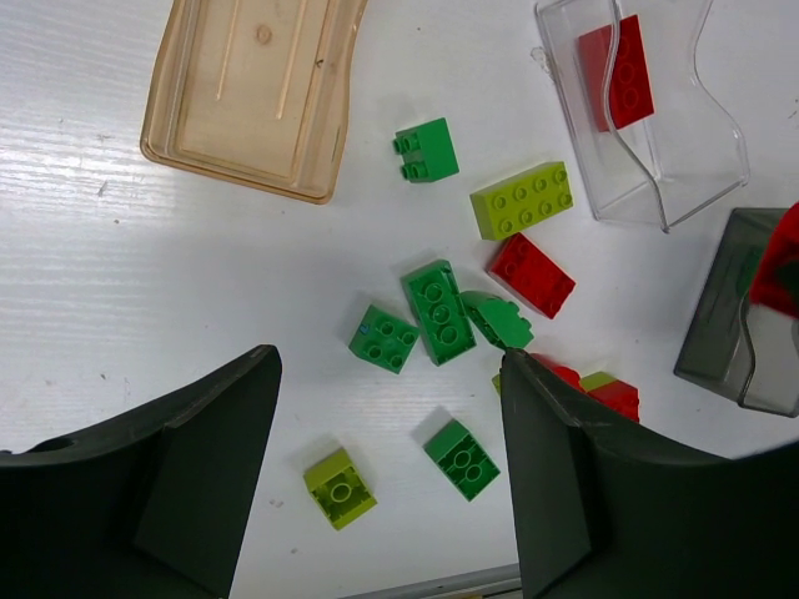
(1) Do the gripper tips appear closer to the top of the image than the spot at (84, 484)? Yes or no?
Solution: Yes.
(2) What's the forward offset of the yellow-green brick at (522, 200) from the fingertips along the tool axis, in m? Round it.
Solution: 0.17 meters in the pointing direction.
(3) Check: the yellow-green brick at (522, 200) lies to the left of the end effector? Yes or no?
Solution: no
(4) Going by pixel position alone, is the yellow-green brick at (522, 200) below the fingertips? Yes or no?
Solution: No.
